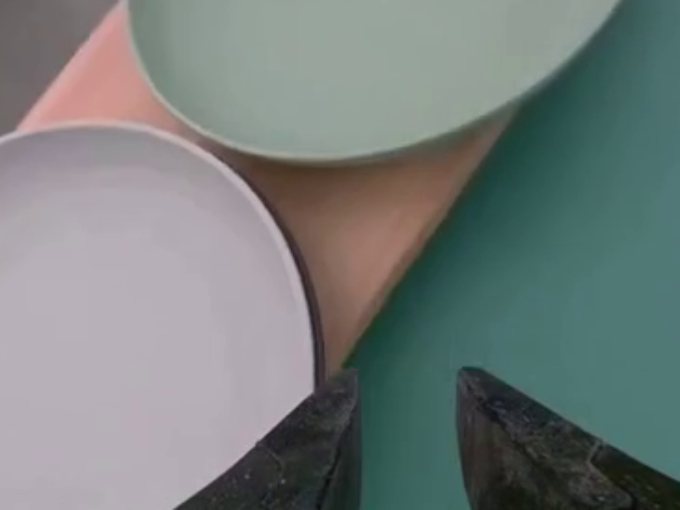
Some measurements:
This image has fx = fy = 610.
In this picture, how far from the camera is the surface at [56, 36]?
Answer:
About 182.3 centimeters from the camera.
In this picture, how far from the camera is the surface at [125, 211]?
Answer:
About 24.9 centimeters from the camera.
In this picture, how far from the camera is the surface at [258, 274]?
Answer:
About 21.3 centimeters from the camera.
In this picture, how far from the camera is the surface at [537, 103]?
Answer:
About 26.9 centimeters from the camera.
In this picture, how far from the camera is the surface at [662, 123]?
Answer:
About 24.9 centimeters from the camera.
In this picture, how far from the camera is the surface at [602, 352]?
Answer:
About 22.2 centimeters from the camera.
